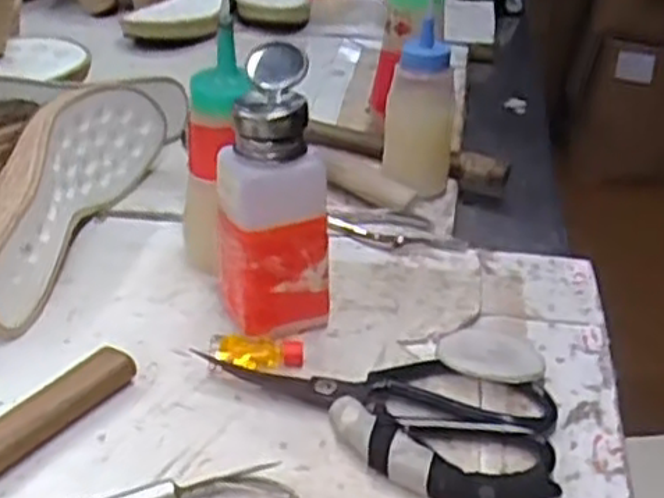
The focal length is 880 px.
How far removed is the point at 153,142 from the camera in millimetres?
683

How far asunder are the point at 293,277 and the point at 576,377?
6.61 inches

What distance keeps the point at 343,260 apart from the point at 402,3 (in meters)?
0.254

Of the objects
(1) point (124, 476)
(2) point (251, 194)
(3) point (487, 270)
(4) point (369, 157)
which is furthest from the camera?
(4) point (369, 157)

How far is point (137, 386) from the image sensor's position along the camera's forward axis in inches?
18.91

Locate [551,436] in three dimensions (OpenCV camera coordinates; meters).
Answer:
(0.113, 0.096, 0.455)

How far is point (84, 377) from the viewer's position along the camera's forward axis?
463 millimetres

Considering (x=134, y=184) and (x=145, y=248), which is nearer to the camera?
(x=145, y=248)

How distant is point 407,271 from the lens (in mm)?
581

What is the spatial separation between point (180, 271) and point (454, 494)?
24.2 centimetres

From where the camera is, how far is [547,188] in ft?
2.494

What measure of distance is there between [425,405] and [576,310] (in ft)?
0.459

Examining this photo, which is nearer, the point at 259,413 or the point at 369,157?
the point at 259,413

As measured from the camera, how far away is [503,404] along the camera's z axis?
0.476 meters

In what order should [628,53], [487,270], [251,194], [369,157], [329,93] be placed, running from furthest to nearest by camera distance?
[628,53] → [329,93] → [369,157] → [487,270] → [251,194]

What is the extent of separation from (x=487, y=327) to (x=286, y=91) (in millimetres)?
183

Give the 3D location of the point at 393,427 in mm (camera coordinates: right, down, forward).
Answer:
(30, 87, 431)

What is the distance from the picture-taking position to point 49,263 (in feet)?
1.788

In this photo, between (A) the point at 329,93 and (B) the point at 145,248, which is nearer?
(B) the point at 145,248

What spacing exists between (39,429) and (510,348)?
259mm

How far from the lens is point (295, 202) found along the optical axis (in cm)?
47.1

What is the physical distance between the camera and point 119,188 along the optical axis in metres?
0.654

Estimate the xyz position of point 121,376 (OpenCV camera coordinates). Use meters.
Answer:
(-0.113, 0.069, 0.473)
